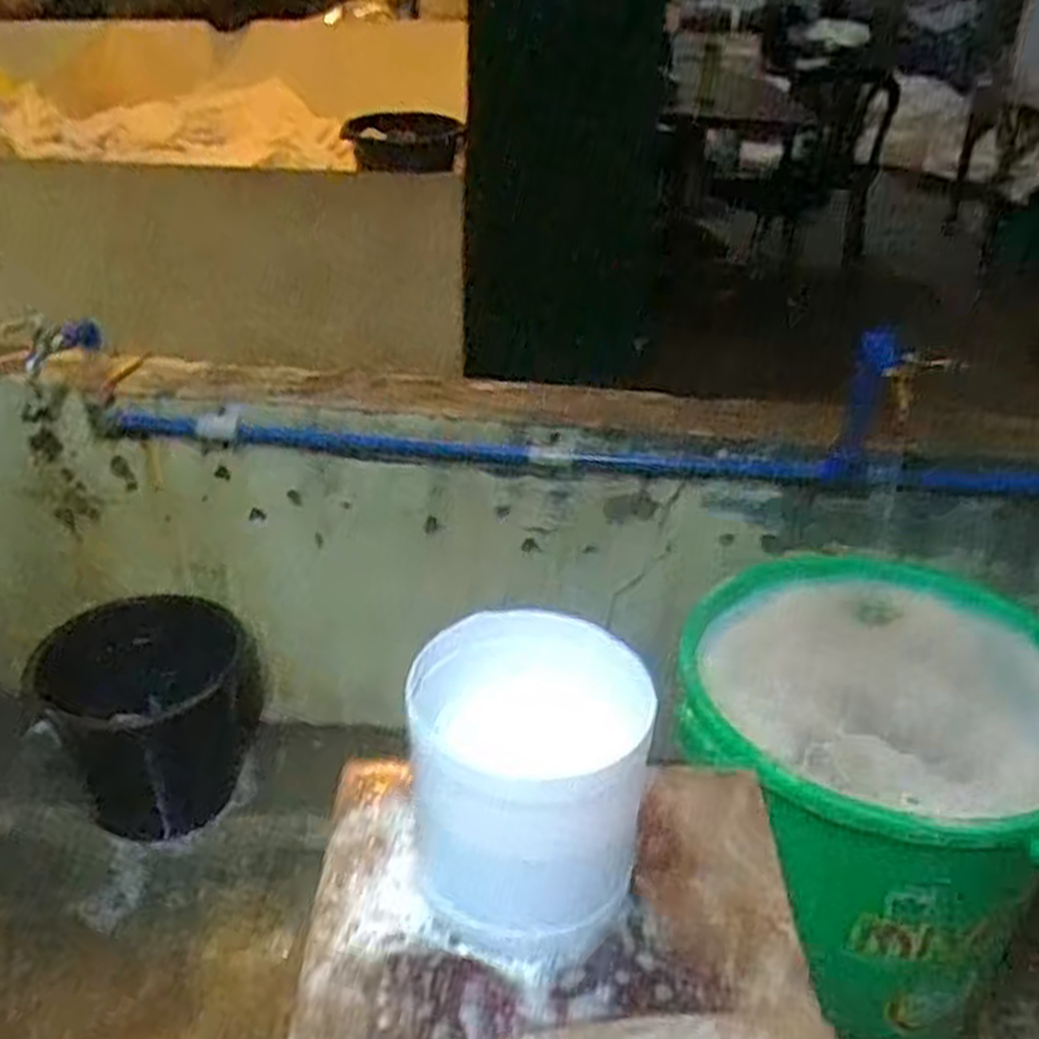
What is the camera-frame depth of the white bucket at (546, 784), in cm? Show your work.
Edge pixels: (531, 608), (531, 961)
Real size across the view ~ 23.1 cm
Apparent size = 961 - 608 = 353 px
Focal length ~ 980 px
Distance from the camera = focal length * real size / apparent size = 980 * 23.1 / 353 = 64.1 cm
